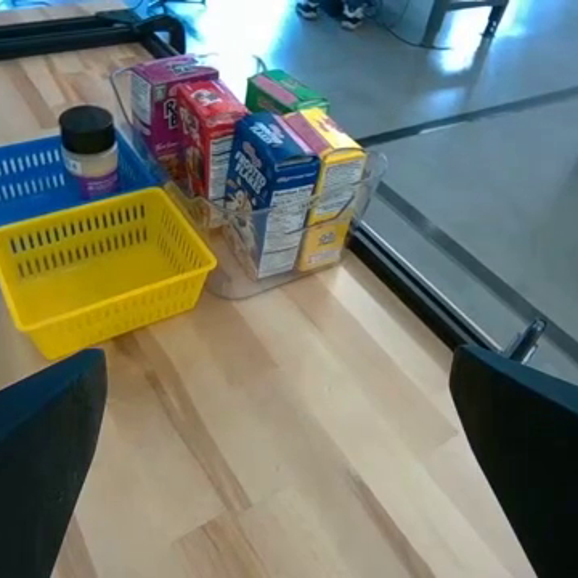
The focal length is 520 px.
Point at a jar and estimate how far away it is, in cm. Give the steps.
Location: (87, 121)
Edges: (83, 107), (97, 197)
Apparent size = sqrt((97 - 83)^2 + (197 - 107)^2) = 91 px
Real size ≈ 7.5 cm
Depth = focal length * real size / apparent size = 520 * 7.5 / 91 = 42.9 cm
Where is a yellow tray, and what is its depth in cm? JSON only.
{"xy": [105, 264], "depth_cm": 46.8}
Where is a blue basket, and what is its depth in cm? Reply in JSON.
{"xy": [15, 179], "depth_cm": 50.0}
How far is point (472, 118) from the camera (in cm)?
263.0
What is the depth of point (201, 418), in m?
0.376
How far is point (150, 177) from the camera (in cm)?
47.2
